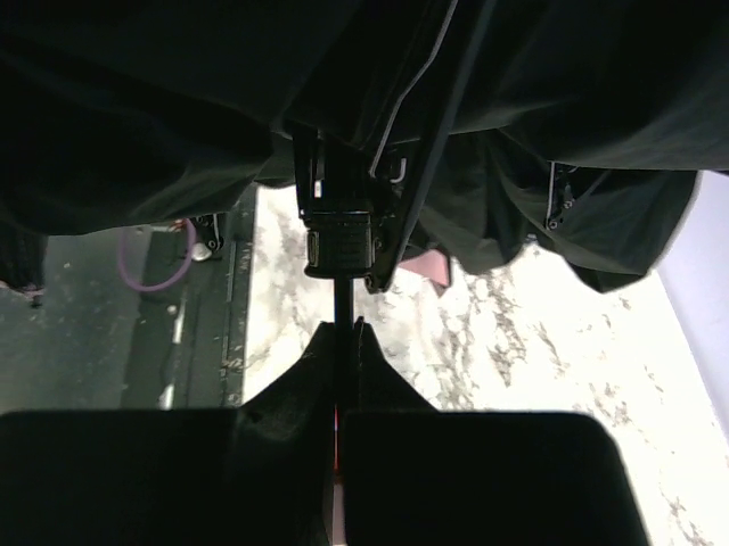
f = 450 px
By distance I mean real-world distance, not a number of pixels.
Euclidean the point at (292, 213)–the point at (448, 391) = 0.38 m.
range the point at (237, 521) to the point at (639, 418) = 0.78 m.
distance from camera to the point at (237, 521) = 0.04 m.
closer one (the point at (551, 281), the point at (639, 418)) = The point at (639, 418).
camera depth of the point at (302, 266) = 0.70 m.
